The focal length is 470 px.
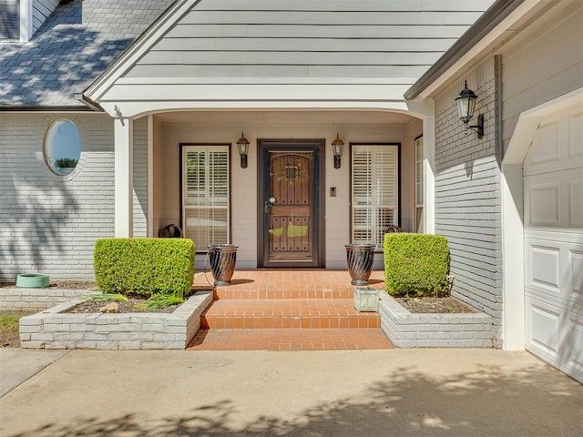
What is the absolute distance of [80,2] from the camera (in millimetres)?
8695

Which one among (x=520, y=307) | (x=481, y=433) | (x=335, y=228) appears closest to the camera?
(x=481, y=433)

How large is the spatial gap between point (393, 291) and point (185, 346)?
8.15 feet

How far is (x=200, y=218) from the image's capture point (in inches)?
330

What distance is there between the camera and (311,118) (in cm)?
787

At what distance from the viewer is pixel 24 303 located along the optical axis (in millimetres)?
6469

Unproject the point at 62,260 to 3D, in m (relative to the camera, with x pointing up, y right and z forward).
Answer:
(-0.65, -3.49, 7.12)

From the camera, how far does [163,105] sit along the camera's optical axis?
20.3 feet

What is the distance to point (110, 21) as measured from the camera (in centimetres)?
810

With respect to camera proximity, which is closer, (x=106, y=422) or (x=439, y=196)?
(x=106, y=422)

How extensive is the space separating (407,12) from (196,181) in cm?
444

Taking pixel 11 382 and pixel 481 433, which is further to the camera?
pixel 11 382

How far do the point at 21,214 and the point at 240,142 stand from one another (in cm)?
360

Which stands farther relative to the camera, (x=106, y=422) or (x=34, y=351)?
(x=34, y=351)

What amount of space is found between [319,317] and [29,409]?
2962 mm

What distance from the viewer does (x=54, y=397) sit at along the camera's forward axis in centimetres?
344

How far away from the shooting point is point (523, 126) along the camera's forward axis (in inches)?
161

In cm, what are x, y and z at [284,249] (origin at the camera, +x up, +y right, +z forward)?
(-56, -12, 834)

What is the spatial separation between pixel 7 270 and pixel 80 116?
103 inches

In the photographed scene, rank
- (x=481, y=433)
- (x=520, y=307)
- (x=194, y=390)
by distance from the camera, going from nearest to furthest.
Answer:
(x=481, y=433) → (x=194, y=390) → (x=520, y=307)

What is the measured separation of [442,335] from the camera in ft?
15.1

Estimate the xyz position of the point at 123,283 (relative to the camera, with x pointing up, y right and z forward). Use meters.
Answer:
(-0.77, -1.98, 5.50)

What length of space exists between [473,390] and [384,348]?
1159mm
